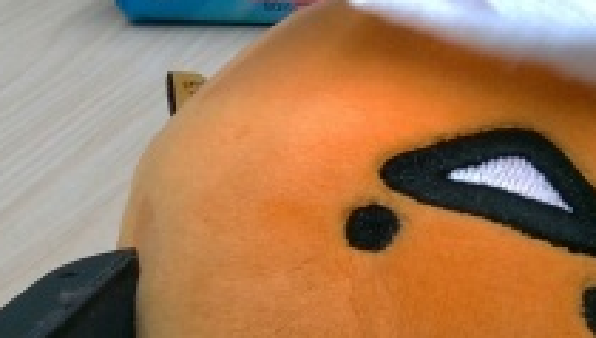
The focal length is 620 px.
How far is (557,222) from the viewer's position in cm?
7.0

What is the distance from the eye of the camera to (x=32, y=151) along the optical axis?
0.835ft

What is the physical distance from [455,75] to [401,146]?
13 millimetres

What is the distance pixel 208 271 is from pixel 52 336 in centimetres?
1.8

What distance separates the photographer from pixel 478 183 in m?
0.073

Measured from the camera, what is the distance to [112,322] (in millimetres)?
79

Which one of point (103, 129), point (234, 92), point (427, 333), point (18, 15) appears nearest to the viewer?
point (427, 333)

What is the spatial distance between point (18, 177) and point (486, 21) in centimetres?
21.0

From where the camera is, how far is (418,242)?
0.230 feet

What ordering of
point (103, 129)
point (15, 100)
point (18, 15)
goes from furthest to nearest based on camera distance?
point (18, 15) → point (15, 100) → point (103, 129)

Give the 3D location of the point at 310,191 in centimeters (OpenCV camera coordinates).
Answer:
(0.2, 0.3, 7.5)

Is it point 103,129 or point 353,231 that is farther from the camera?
point 103,129

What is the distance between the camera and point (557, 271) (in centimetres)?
6.7

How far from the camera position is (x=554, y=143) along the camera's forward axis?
75 millimetres

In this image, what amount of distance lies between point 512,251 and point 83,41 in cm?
29.7

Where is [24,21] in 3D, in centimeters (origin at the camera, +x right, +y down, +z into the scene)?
(-14.0, -7.5, 34.9)

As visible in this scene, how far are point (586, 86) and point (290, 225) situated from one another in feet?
0.139

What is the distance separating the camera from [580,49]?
0.244 ft

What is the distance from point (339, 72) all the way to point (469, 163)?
0.071ft

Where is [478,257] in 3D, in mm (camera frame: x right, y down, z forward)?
(21, 10, 68)

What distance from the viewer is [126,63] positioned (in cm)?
30.5

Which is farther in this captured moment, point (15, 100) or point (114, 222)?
point (15, 100)

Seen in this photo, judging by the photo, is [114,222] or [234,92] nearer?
[234,92]
